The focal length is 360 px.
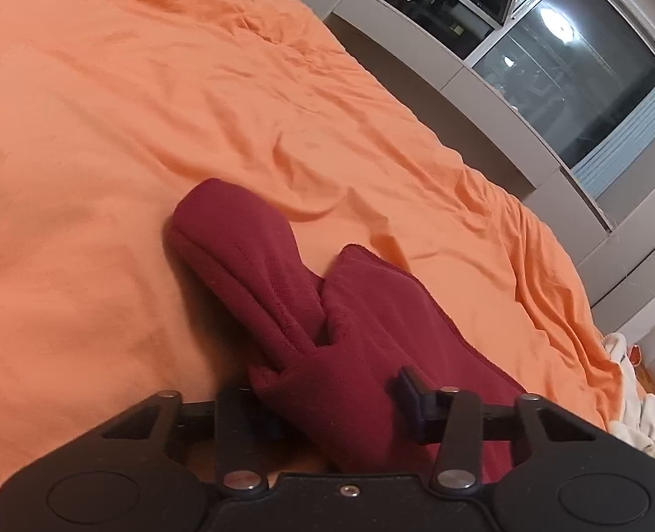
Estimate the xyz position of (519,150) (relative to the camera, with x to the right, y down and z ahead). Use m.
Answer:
(0.915, -0.574, 1.532)

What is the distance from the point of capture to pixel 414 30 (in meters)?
1.471

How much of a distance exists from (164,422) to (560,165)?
6.266ft

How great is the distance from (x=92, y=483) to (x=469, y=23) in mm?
2709

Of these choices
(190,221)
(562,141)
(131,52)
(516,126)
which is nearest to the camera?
(190,221)

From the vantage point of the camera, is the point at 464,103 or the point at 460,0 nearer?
the point at 464,103

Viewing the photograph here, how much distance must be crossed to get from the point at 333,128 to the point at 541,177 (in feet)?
4.485

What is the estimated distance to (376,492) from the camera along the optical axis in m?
0.055

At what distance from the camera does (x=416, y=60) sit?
1.527 metres

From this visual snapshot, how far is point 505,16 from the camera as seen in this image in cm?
165.7

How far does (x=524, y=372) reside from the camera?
1.520 ft

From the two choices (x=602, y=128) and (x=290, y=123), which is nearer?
(x=290, y=123)

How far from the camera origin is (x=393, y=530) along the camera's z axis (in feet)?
0.149

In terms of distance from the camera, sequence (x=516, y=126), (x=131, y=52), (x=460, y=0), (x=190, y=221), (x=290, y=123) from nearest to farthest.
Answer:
(x=190, y=221)
(x=131, y=52)
(x=290, y=123)
(x=516, y=126)
(x=460, y=0)

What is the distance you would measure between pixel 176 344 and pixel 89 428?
42 millimetres

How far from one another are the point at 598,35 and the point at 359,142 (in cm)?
259.9

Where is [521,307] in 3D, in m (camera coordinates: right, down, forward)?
(0.430, 0.089, 0.726)

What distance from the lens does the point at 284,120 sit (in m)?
0.515

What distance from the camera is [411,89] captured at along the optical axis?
1.704 metres

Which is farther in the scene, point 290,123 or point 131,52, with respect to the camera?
point 290,123

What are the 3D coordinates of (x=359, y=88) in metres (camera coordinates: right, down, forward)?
(0.086, -0.526, 0.985)

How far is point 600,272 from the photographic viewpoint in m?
1.582

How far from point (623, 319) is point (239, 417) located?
2.325 meters
